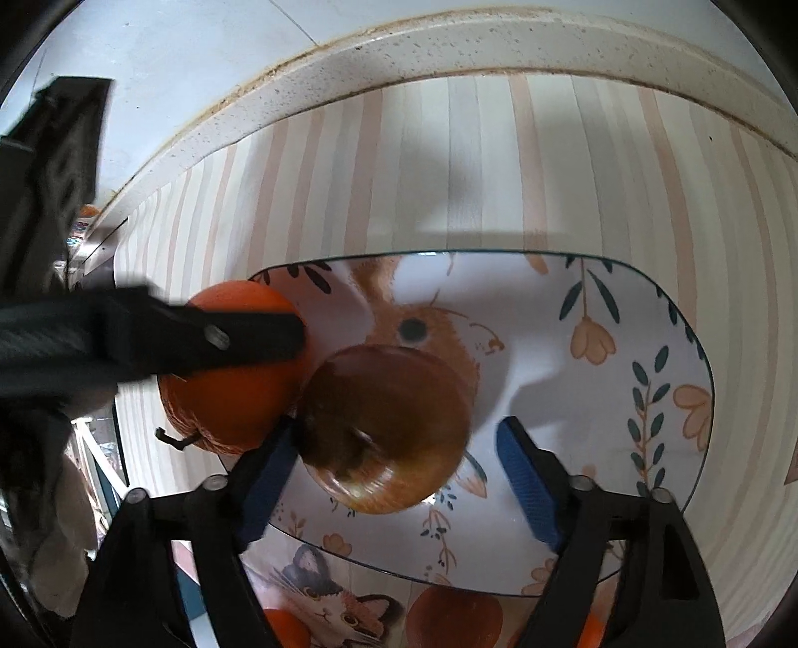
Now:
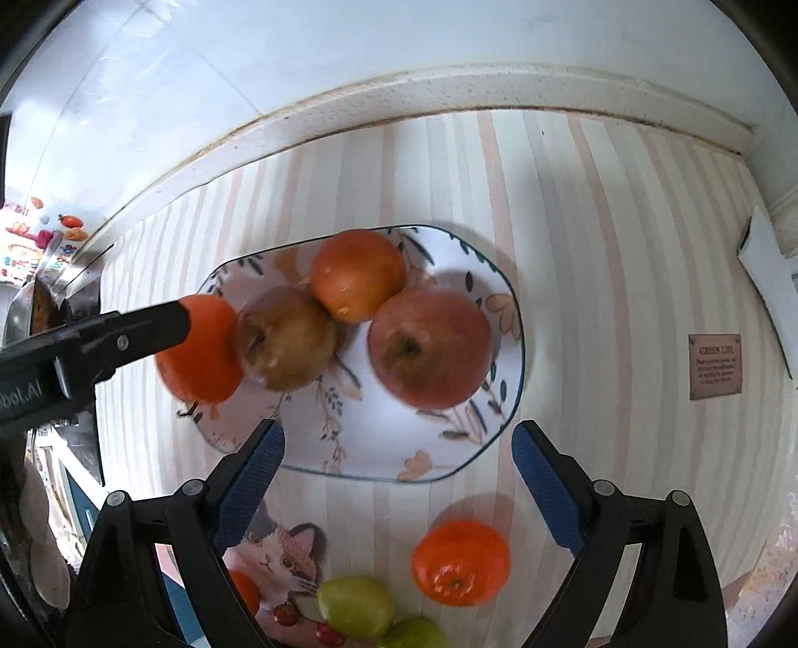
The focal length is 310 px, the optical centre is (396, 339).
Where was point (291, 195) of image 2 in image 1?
[368, 161]
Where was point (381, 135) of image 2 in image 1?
[508, 91]
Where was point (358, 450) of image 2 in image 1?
[473, 556]
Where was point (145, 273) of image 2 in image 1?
[160, 258]
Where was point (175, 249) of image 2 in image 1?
[196, 230]
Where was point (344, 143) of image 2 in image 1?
[450, 92]
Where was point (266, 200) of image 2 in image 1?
[327, 166]
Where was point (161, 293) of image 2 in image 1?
[180, 289]
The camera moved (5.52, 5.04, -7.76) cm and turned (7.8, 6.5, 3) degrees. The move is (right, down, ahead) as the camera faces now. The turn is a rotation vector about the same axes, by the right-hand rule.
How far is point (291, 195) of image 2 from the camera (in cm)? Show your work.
In image 1: (368, 161)
Lens distortion: too large to triangulate
Estimated depth ≈ 24.8 cm
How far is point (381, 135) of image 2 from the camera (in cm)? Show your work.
In image 1: (508, 91)
Lens distortion: too large to triangulate
Estimated depth ≈ 23.0 cm
